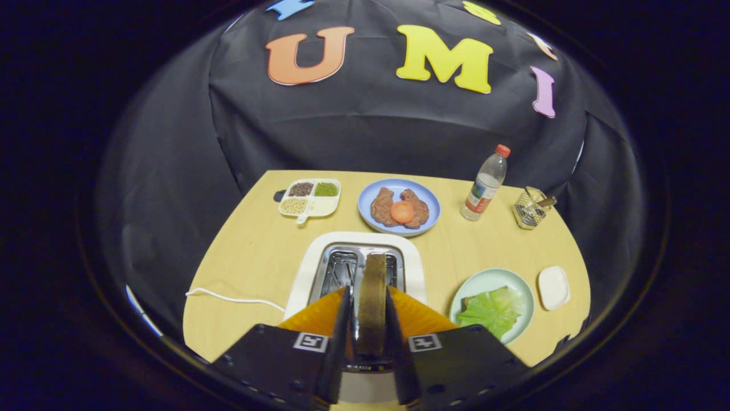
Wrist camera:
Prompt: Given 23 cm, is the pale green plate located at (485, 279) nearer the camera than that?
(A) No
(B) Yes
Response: (A) No

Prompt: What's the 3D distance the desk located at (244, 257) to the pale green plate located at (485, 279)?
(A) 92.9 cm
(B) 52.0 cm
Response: (B) 52.0 cm

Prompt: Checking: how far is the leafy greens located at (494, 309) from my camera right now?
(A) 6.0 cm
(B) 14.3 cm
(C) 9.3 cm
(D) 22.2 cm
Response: (D) 22.2 cm

